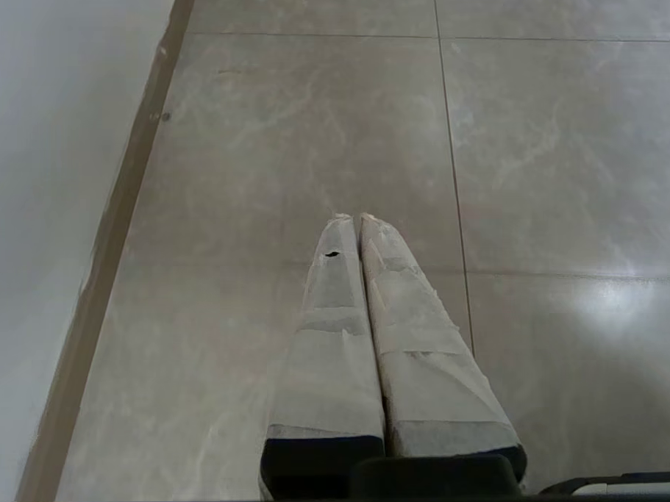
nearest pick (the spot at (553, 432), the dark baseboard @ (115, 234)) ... the spot at (553, 432)
